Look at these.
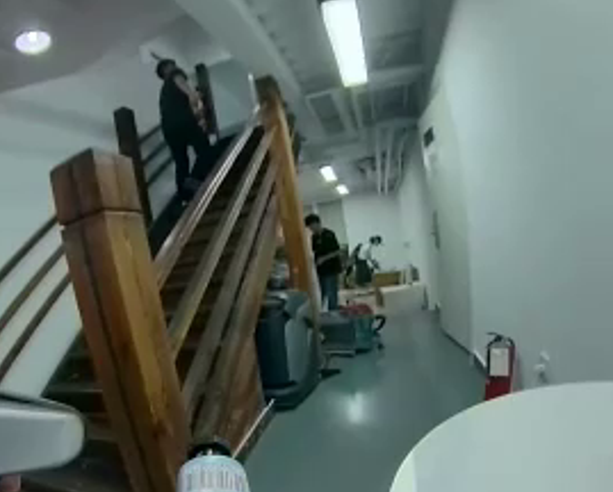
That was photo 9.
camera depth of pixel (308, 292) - 279 cm
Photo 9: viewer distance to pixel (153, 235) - 301 cm
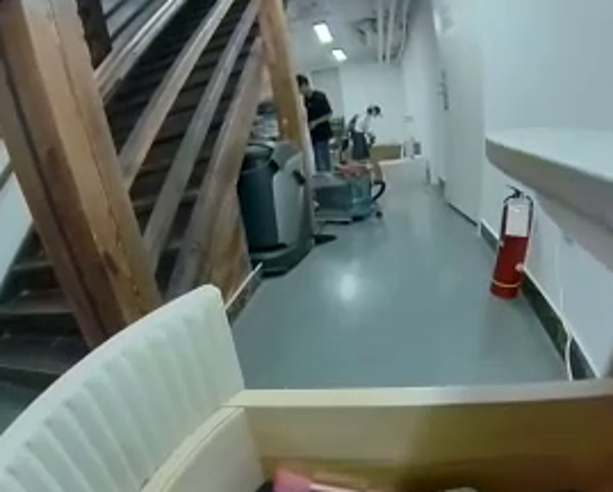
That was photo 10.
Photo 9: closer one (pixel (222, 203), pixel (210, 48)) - pixel (222, 203)
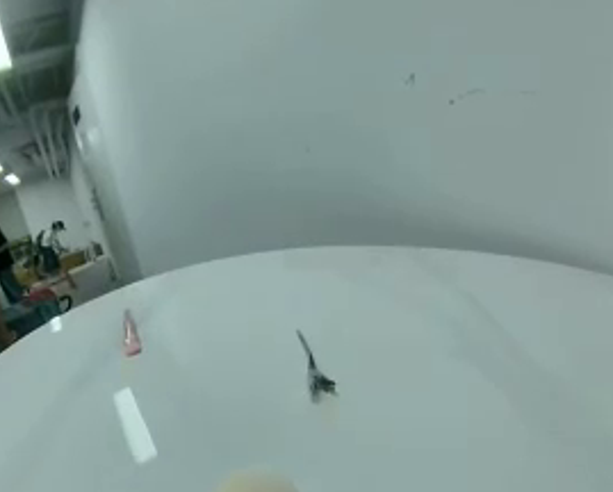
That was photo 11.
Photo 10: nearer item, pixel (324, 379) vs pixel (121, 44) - pixel (121, 44)
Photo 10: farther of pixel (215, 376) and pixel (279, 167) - pixel (279, 167)
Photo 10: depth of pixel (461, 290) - 173 cm
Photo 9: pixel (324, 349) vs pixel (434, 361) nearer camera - pixel (434, 361)
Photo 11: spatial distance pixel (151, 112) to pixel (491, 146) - 134 cm
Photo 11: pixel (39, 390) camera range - 23 cm
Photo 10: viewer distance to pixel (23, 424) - 9 cm
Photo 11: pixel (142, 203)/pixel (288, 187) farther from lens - pixel (142, 203)
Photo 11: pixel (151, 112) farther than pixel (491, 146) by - 94 cm
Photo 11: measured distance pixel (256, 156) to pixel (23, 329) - 283 cm
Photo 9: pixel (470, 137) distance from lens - 222 cm
